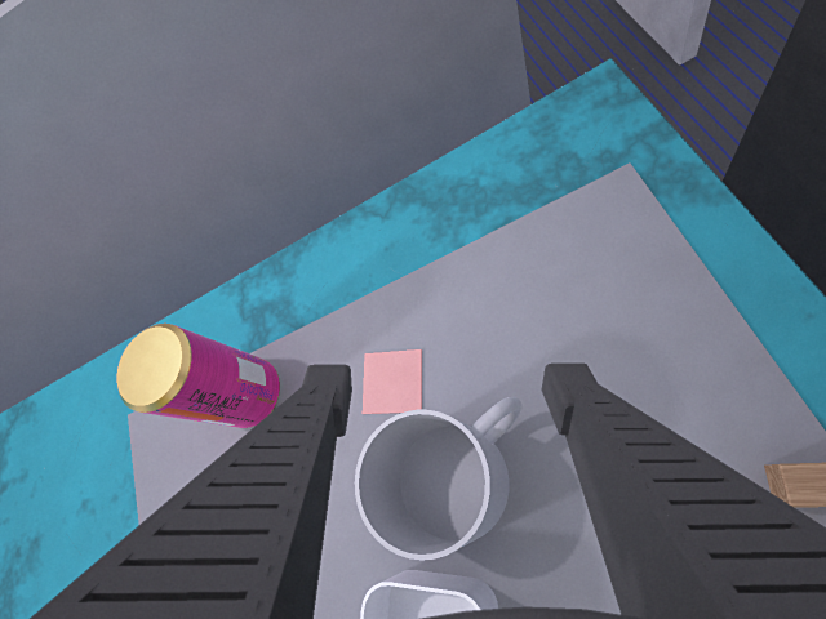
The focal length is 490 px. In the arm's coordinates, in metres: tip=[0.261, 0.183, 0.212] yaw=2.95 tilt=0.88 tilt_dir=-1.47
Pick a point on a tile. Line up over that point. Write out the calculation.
Tile: at (392, 382)
Going straight down, the gripper lands at: (540, 448)
Gap right in the picture ≈ -0.118 m
Gap up in the picture ≈ 0.057 m
Picture right, in the arm's axes = (cos(yaw), sin(yaw)) = (cos(2.95), sin(2.95)) = (-0.982, 0.190)
Picture up, in the arm's axes = (-sin(yaw), cos(yaw)) = (-0.190, -0.982)
Move = gap right × picture right + gap up × picture up = -0.118 × (-0.982, 0.190) + 0.057 × (-0.190, -0.982) = (0.105, -0.078) m
New position = tip + move = (0.261, 0.183) + (0.105, -0.078) = (0.366, 0.105) m
Length of the move = √(0.105² + (-0.078)²) = 0.131 m
Lined up to begin with (within 0.02 m)? 0.131 ≥ 0.02, so no
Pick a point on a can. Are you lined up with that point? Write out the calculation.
Can: at (195, 378)
Going straight down, the gripper lands at: (540, 448)
Gap right in the picture ≈ -0.229 m
Gap up in the picture ≈ 0.047 m
Picture right, in the arm's axes = (cos(yaw), sin(yaw)) = (cos(2.95), sin(2.95)) = (-0.982, 0.190)
Picture up, in the arm's axes = (-sin(yaw), cos(yaw)) = (-0.190, -0.982)
Move = gap right × picture right + gap up × picture up = -0.229 × (-0.982, 0.190) + 0.047 × (-0.190, -0.982) = (0.216, -0.090) m
New position = tip + move = (0.261, 0.183) + (0.216, -0.090) = (0.477, 0.093) m
Length of the move = √(0.216² + (-0.090)²) = 0.234 m
Lined up (within 0.02 m)? 0.234 ≥ 0.02, so no
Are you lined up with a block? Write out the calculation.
Block: at (798, 482)
Going straight down, the gripper lands at: (540, 448)
Gap right in the picture ≈ 0.148 m
Gap up in the picture ≈ -0.025 m
Picture right, in the arm's axes = (cos(yaw), sin(yaw)) = (cos(2.95), sin(2.95)) = (-0.982, 0.190)
Picture up, in the arm's axes = (-sin(yaw), cos(yaw)) = (-0.190, -0.982)
Move = gap right × picture right + gap up × picture up = 0.148 × (-0.982, 0.190) + (-0.025) × (-0.190, -0.982) = (-0.141, 0.053) m
New position = tip + move = (0.261, 0.183) + (-0.141, 0.053) = (0.120, 0.236) m
Length of the move = √((-0.141)² + 0.053²) = 0.151 m
Lined up (within 0.02 m)? 0.151 ≥ 0.02, so no
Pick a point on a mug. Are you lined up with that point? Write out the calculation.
Mug: at (434, 480)
Going straight down, the gripper lands at: (540, 448)
Gap right in the picture ≈ -0.082 m
Gap up in the picture ≈ -0.022 m
Picture right, in the arm's axes = (cos(yaw), sin(yaw)) = (cos(2.95), sin(2.95)) = (-0.982, 0.190)
Picture up, in the arm's axes = (-sin(yaw), cos(yaw)) = (-0.190, -0.982)
Move = gap right × picture right + gap up × picture up = -0.082 × (-0.982, 0.190) + (-0.022) × (-0.190, -0.982) = (0.085, 0.006) m
New position = tip + move = (0.261, 0.183) + (0.085, 0.006) = (0.346, 0.189) m
Length of the move = √(0.085² + 0.006²) = 0.085 m
Lined up (within 0.02 m)? 0.085 ≥ 0.02, so no
